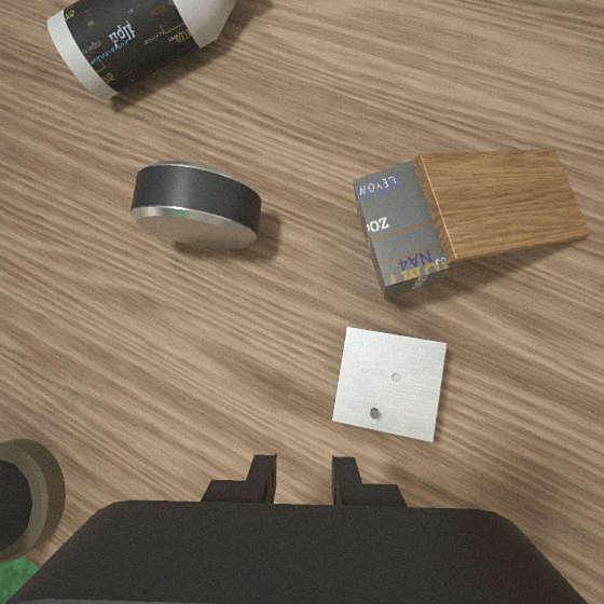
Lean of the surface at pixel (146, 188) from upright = 68 deg
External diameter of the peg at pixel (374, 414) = 0.5 cm
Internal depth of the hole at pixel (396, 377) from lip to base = 0.3 cm
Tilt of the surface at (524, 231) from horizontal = 32 deg
